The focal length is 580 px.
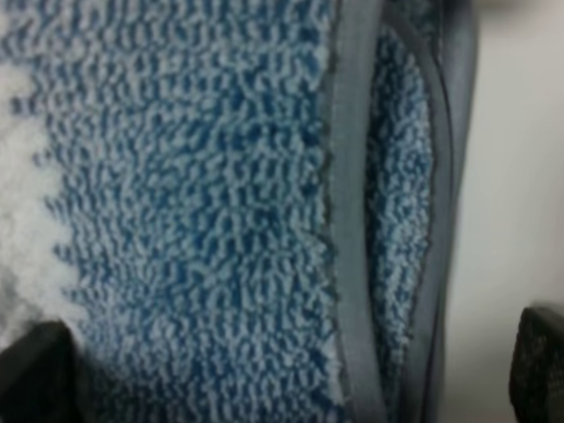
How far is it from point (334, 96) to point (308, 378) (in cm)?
4.4

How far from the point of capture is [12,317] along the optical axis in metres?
0.096

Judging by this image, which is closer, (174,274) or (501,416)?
(174,274)

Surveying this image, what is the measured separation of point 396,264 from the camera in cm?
10.2

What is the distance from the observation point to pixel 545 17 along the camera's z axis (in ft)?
0.347

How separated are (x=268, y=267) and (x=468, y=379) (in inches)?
2.38

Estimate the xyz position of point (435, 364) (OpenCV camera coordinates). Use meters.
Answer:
(0.031, 0.031, 0.120)

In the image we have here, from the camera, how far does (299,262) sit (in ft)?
0.289

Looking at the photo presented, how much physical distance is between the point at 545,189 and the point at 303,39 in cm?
6.3

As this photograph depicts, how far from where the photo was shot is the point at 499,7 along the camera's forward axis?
10.5 cm

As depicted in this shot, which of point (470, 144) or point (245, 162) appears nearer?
point (245, 162)

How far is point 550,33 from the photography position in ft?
0.349

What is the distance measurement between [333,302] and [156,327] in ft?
0.091

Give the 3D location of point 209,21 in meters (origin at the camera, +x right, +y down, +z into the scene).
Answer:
(-0.010, -0.025, 0.078)

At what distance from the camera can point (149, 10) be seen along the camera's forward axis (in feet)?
0.257

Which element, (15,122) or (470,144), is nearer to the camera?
(15,122)

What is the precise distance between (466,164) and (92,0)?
0.072 metres

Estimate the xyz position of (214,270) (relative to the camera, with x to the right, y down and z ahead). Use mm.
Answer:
(-10, 9, 87)

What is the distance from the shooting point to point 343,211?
0.087 metres

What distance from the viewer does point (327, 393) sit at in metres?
0.094

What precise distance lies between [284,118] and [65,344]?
52 mm
